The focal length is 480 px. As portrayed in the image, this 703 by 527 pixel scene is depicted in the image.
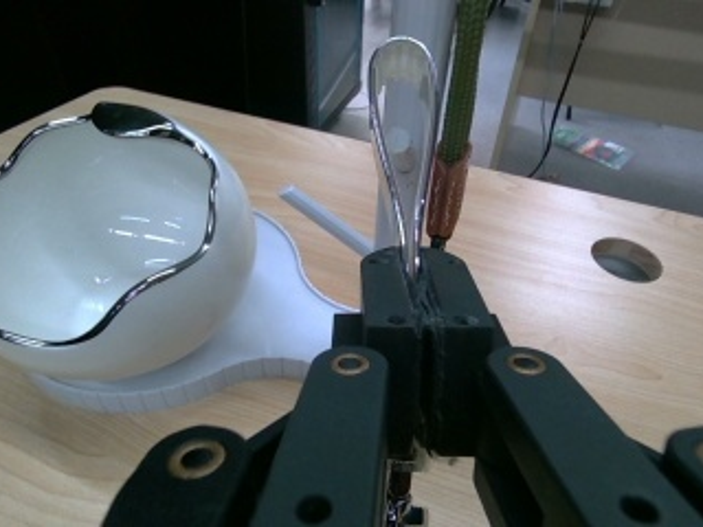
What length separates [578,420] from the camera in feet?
0.195

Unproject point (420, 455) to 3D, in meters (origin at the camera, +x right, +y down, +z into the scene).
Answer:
(0.012, 0.034, 0.085)

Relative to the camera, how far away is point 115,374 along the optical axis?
20.6 centimetres

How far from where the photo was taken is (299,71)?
4.410ft

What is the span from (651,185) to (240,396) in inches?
74.29

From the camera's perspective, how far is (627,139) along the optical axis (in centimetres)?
195.6

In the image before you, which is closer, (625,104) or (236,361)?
(236,361)

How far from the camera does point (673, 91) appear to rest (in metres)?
1.233

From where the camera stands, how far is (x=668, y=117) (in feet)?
4.196

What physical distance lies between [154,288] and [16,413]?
0.121 metres

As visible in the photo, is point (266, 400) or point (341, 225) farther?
point (266, 400)

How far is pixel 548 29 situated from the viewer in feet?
4.054

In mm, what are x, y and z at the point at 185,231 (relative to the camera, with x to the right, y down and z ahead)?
(-91, -17, 265)

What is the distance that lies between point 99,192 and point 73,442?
0.129m

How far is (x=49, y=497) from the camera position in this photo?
0.210 m

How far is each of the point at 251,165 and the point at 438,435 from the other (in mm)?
372

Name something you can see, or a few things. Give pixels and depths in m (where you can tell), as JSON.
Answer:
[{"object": "white bowl", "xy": [93, 264], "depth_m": 0.273}, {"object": "spoon", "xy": [405, 132]}]

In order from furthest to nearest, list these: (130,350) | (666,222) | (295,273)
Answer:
(666,222) > (295,273) > (130,350)
